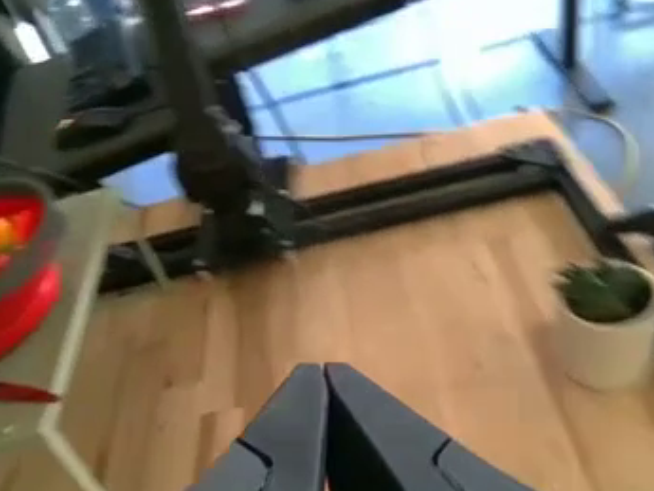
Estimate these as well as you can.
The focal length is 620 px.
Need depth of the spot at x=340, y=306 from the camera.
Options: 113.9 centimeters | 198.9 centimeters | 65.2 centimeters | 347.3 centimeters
65.2 centimeters
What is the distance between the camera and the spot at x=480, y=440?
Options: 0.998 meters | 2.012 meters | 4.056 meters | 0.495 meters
0.495 meters
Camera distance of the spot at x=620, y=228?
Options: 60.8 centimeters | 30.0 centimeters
60.8 centimeters
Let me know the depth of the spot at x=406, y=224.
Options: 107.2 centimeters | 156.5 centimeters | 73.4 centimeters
73.4 centimeters
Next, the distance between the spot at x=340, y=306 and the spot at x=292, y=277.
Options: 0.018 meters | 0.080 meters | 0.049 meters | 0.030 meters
0.080 meters
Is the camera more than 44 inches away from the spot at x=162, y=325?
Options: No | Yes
No
